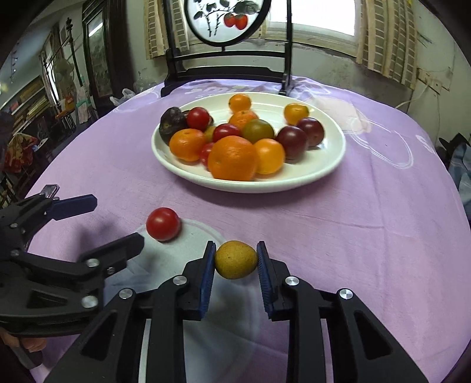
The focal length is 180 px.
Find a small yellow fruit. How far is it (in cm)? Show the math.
Location: (235, 259)
Endpoints: (236, 240), (236, 279)
Size in pixels = 279 − 240 = 39 px
Actual size ≈ 2.4 cm
Depth = focal length × actual size / size in pixels = 180 × 2.4 / 39 = 11.1 cm
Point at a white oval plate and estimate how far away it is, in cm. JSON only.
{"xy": [310, 166], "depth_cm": 19.6}
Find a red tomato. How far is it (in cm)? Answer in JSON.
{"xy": [162, 224], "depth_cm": 14.3}
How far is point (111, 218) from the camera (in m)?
0.174
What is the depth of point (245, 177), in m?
0.153
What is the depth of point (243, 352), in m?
0.095
